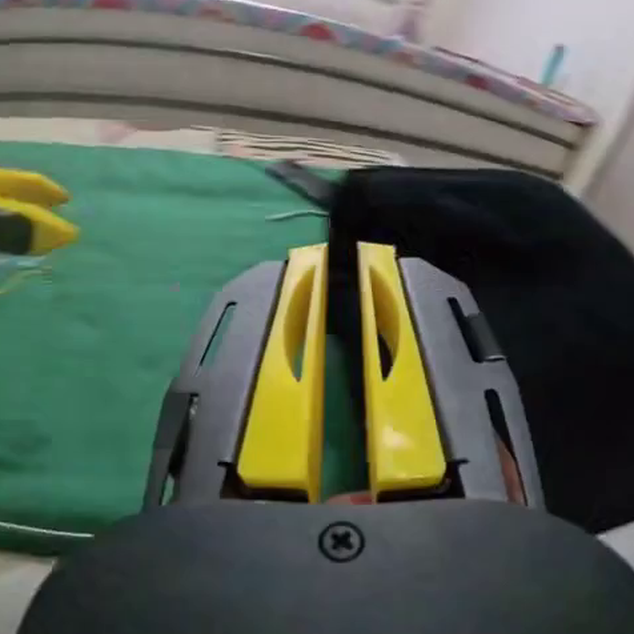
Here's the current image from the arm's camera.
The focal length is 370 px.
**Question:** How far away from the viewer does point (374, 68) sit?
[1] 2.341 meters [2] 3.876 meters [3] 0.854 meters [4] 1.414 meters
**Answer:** [4]

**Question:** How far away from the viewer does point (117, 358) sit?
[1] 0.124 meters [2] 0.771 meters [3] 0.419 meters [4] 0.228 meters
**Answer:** [3]

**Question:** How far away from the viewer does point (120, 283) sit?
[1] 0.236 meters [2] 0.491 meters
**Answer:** [2]

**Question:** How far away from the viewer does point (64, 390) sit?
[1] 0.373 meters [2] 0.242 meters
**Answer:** [1]

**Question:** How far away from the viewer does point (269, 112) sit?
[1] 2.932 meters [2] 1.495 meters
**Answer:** [2]

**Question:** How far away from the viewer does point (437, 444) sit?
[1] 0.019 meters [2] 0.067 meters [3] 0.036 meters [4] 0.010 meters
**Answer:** [2]

